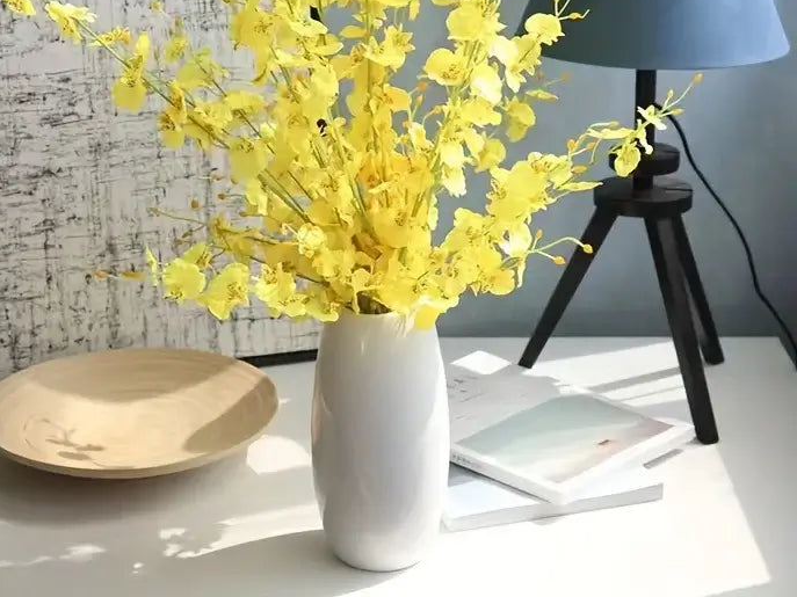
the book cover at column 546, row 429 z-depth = 1.95 m
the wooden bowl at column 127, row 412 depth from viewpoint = 1.98 m
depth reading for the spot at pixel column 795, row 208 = 2.23 m
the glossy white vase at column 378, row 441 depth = 1.73 m
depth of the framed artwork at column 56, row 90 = 2.08 m
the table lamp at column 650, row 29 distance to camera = 1.89 m
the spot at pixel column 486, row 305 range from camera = 2.25 m
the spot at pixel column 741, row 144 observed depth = 2.21 m
